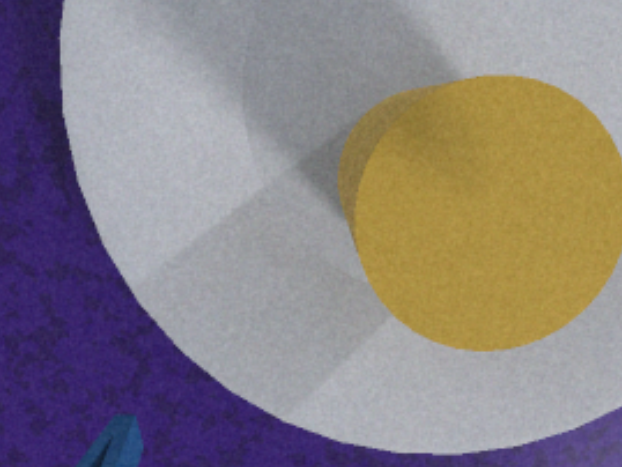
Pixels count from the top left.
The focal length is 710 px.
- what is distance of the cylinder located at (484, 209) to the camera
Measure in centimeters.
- ~12.3 cm
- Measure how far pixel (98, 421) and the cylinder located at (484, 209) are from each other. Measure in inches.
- ~5.7 in
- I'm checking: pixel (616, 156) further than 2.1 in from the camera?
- yes
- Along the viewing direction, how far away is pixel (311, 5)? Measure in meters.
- ~0.190 m
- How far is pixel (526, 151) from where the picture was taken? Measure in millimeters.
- ~121 mm
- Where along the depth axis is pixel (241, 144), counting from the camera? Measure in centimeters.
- ~19.5 cm
